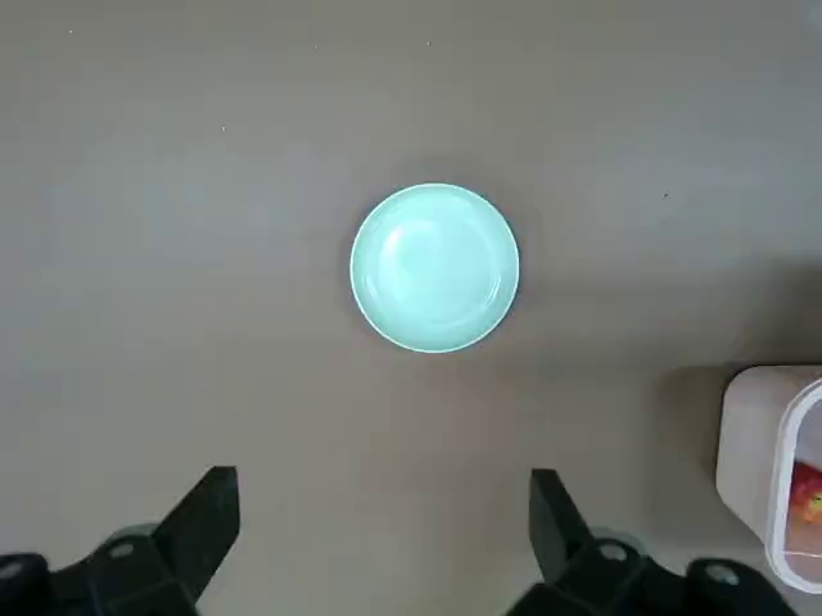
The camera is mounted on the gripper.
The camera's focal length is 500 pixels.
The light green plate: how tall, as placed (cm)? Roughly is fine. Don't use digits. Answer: Two centimetres
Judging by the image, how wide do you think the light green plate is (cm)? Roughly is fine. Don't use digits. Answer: Twenty centimetres
